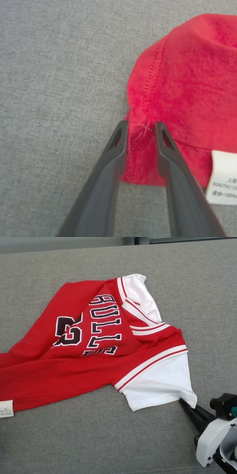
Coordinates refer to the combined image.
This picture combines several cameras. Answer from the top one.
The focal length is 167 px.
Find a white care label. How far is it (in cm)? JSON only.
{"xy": [230, 178], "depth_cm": 8.9}
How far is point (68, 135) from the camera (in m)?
0.100
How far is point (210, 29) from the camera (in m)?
0.110
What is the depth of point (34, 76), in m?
0.109
